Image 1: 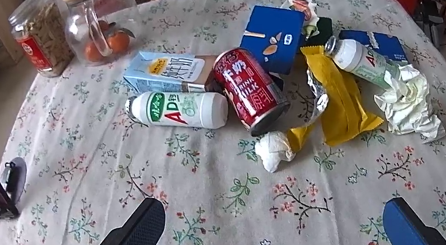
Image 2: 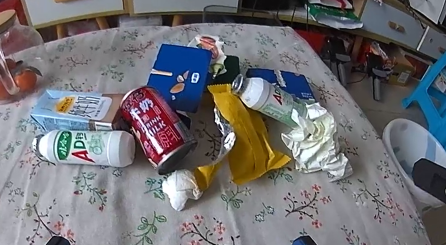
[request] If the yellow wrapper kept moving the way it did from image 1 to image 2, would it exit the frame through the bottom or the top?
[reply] The bottom.
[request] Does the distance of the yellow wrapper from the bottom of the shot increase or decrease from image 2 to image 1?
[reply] Increase.
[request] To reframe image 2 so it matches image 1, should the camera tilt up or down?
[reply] Down.
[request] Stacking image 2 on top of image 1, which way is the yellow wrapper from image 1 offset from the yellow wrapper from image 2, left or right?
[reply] Right.
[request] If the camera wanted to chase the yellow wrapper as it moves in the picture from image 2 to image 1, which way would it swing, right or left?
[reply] Right.
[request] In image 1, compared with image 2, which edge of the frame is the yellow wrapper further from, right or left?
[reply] Left.
